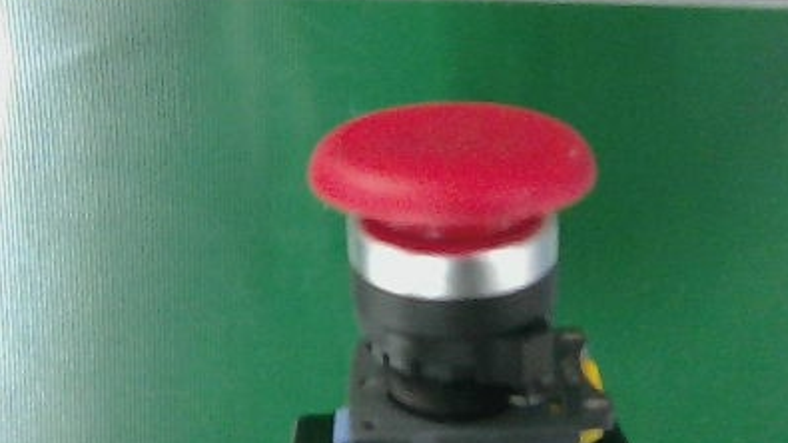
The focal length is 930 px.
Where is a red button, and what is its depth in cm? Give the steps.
Pixel: (435, 174)
Opposite edges: (312, 184), (595, 168)
Size in the image = sqrt((595 - 312)**2 + (184 - 168)**2) = 283 px
Real size ~ 4.2 cm
Distance = focal length * real size / size in the image = 930 * 4.2 / 283 = 13.8 cm
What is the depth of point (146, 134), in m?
0.20
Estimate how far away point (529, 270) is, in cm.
13.5
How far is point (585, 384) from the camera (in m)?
0.14
